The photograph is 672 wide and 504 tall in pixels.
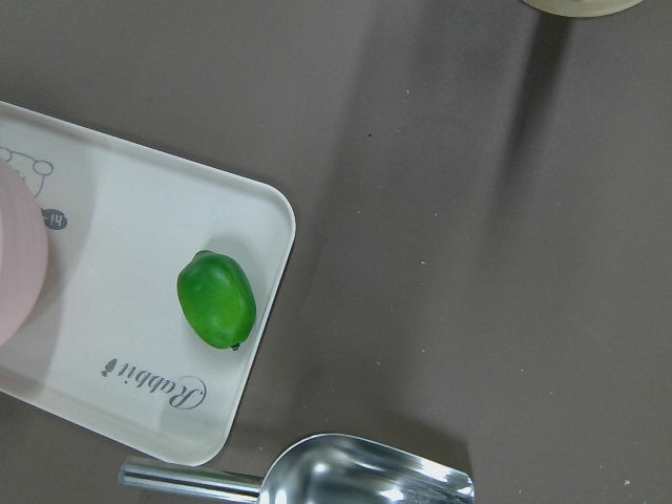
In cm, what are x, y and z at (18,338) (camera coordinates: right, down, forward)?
(-26.2, 7.2, 39.7)

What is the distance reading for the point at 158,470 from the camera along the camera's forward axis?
319 millimetres

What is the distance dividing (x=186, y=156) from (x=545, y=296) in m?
0.29

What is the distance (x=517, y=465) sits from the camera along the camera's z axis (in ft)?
1.11

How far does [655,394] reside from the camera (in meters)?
0.33

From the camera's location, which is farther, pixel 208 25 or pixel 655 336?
pixel 208 25

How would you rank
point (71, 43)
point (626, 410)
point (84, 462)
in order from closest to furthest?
point (626, 410) < point (84, 462) < point (71, 43)

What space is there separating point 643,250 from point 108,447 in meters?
0.42

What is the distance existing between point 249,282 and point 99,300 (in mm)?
126

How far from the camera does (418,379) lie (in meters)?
0.35

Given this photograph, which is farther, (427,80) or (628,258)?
(427,80)

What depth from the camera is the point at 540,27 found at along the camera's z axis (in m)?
0.36

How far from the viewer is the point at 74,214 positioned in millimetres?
398

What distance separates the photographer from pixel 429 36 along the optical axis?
369 mm

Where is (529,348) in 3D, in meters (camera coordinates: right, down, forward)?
(0.136, 0.069, 0.343)

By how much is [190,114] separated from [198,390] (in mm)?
218

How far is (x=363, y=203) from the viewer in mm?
367

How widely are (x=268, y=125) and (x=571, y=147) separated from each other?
0.742 feet

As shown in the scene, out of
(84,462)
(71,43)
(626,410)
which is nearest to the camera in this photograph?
(626,410)

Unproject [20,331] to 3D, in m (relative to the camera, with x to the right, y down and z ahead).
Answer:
(-0.260, 0.066, 0.397)

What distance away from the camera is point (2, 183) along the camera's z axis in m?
0.31

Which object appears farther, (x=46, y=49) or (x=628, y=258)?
(x=46, y=49)

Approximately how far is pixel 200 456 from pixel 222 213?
0.18 metres
